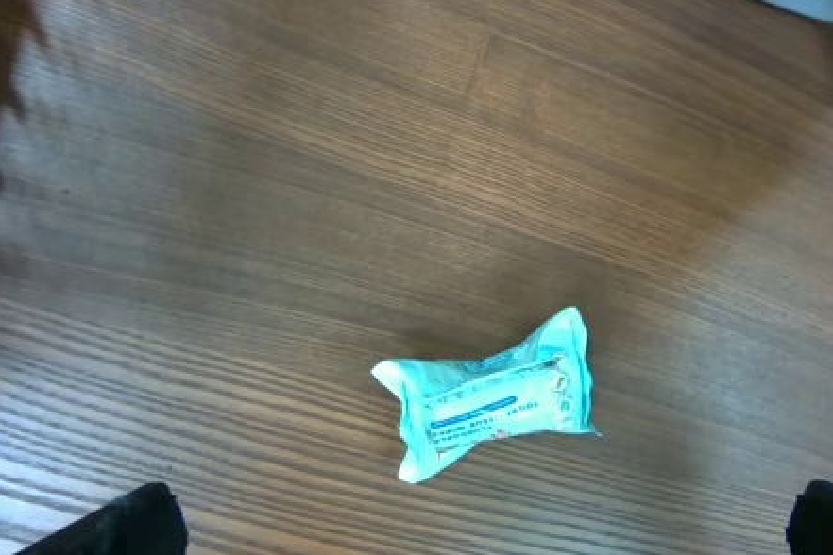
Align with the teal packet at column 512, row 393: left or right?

right

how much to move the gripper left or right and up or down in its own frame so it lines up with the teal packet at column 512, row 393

right 1.1 cm, down 12.2 cm

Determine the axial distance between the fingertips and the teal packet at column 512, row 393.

20.8 cm

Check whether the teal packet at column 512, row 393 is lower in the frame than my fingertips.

no

